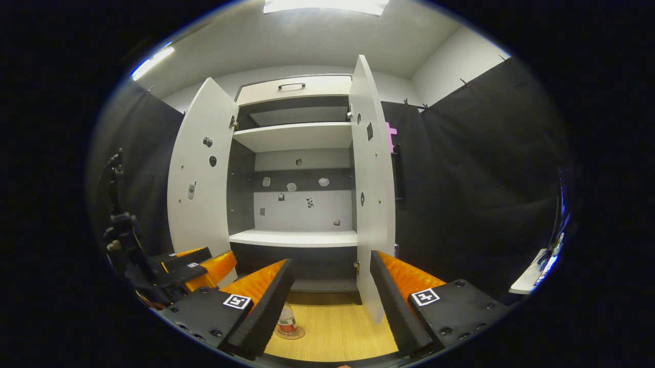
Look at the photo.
Find the depth of the surface at (x=339, y=113). I need it in m. Roughly is fine. Leave out the unit. 0.71
Distance of the surface at (x=380, y=153) relative to the surface at (x=258, y=177), in m? Roughly is fine. Leave out the unit. 0.68
What's the camera depth reading for the surface at (x=310, y=206), in m? Roughly is fine. Leave out the unit. 0.78
I'd like the distance from the camera to the surface at (x=385, y=212). I need it in m. Roughly is fine. Leave out the unit. 0.27
Which is closer: the surface at (x=318, y=282), the surface at (x=380, y=153)? surface at (x=380, y=153)
